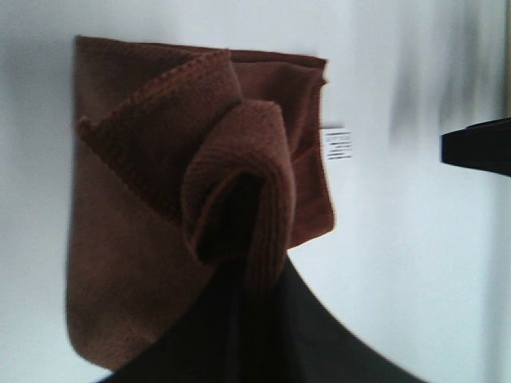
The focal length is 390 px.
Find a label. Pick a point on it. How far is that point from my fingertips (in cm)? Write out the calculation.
Where the fingertips would meet: at (253, 277), depth ≈ 12.1 cm
Label: at (337, 144), depth ≈ 31.2 cm
Forward = object depth − fingertip depth = 31.2 − 12.1 = 19.1 cm
Right of the fingertips ≈ 6.6 cm
Down from the fingertips ≈ -5.5 cm
Total distance = √(forward² + right² + down²) = √(19.1² + 6.6² + (-5.5)²) = 20.9 cm
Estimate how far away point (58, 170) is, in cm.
20.3
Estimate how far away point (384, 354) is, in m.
0.370
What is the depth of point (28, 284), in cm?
19.9
